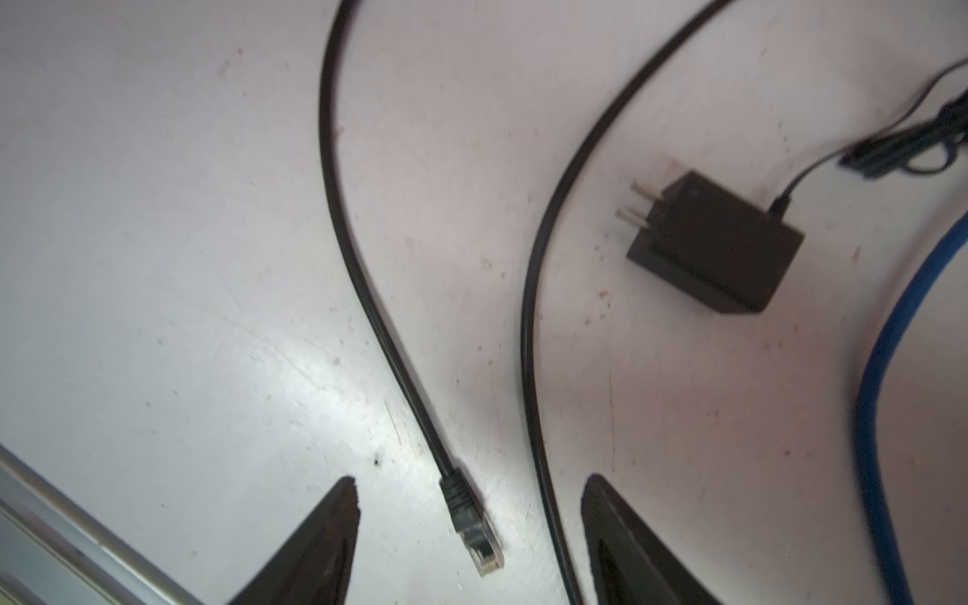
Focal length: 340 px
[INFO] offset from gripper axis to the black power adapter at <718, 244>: Right 3.9 in, up 1.9 in.
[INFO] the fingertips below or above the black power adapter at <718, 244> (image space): Below.
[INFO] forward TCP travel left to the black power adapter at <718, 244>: 2.5 in.
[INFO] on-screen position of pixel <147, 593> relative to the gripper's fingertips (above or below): Below.
